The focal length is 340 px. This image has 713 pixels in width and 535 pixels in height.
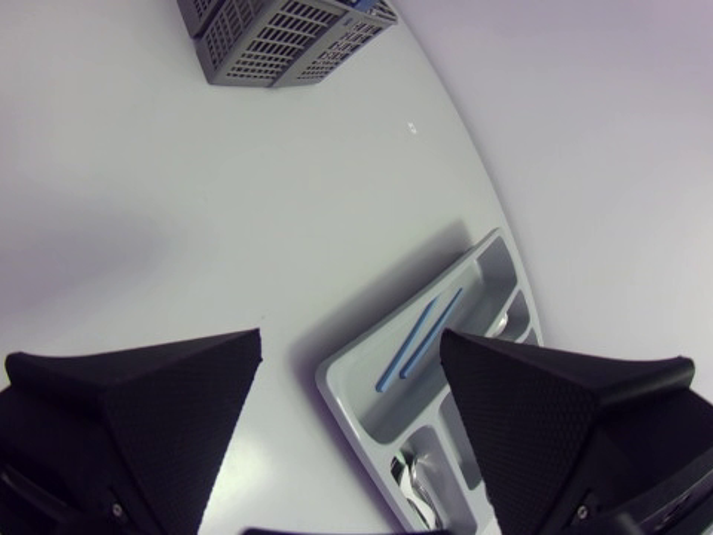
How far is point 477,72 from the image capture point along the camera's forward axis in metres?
0.617

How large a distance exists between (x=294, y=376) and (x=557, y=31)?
761 mm

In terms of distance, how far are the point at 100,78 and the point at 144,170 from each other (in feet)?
0.298

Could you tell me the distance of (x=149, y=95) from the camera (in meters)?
0.196

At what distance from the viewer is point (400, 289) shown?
34.4 centimetres

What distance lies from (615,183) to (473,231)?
0.352 m

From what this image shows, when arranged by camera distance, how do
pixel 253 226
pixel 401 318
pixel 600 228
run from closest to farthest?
pixel 253 226, pixel 401 318, pixel 600 228

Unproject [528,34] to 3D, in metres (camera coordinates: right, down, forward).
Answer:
(0.363, -0.482, 0.516)

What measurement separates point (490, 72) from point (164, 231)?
70.4 centimetres

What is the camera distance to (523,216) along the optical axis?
26.29 inches

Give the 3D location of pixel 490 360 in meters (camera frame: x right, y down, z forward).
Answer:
(0.032, 0.023, 0.075)

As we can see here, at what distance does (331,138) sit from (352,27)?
12.4cm

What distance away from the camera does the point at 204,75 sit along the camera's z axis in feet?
0.777

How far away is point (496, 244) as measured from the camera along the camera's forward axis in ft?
1.488

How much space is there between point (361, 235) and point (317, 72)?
17.2 cm

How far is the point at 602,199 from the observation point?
54.7 cm

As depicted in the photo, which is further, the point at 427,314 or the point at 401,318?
the point at 427,314

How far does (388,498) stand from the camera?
223 millimetres

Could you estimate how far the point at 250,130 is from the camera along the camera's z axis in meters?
0.260

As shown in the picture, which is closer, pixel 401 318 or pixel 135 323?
pixel 135 323

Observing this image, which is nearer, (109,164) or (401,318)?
(109,164)

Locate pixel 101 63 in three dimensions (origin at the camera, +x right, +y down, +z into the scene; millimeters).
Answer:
(-196, -153, 166)

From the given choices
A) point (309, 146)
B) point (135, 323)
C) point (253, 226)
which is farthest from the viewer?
point (309, 146)
